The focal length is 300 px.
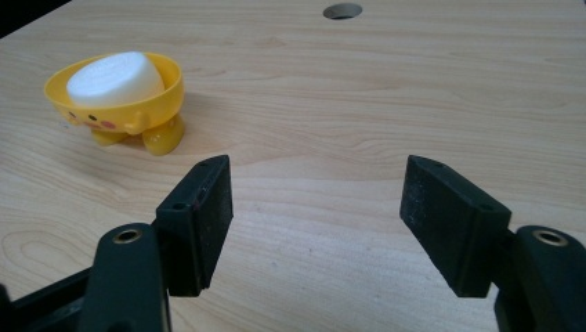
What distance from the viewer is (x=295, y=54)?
32.5 cm

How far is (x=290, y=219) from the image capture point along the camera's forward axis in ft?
0.633

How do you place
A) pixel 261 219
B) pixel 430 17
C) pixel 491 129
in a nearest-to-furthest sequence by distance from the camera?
pixel 261 219
pixel 491 129
pixel 430 17

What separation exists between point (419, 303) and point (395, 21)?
31.0cm

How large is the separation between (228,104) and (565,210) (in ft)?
0.848

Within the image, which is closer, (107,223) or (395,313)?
(395,313)

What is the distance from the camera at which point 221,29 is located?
39.3 centimetres

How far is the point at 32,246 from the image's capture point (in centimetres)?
20.7

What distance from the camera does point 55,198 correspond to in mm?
234

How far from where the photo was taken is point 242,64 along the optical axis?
32.7 cm

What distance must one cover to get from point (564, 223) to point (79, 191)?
329 mm

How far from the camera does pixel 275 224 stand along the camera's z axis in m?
0.192

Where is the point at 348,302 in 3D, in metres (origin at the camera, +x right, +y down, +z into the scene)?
(0.030, 0.071, 0.156)

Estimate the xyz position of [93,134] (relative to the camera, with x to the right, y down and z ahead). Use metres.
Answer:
(-0.175, -0.028, 0.263)

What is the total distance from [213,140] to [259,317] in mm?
148

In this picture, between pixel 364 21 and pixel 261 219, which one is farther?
pixel 364 21

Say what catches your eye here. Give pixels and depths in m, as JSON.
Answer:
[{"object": "bowl", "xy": [118, 101], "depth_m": 0.214}]

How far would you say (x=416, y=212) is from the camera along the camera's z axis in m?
0.096
